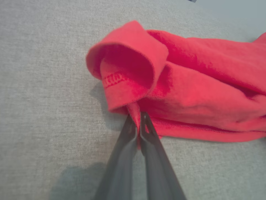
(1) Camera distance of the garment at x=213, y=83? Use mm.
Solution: About 97 mm.
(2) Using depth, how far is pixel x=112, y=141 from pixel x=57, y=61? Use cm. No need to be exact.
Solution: About 8 cm.
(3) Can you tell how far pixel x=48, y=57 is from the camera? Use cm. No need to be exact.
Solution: About 12 cm.
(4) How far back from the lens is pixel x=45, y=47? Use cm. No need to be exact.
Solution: About 12 cm.
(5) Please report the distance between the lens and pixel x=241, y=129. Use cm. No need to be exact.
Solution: About 12 cm.
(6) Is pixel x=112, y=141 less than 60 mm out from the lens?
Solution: No.
